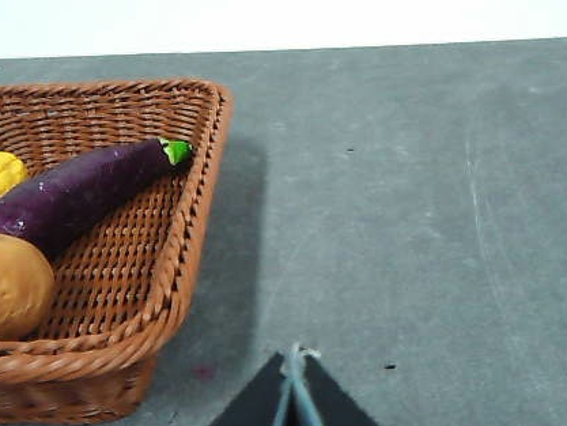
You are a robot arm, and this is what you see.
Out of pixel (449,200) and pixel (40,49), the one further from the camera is pixel (40,49).
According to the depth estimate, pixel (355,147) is 49.7 cm from the camera.
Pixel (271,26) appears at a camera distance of 71.5 cm.
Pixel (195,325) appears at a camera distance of 32.0 cm.
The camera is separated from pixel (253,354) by 30.0 cm.
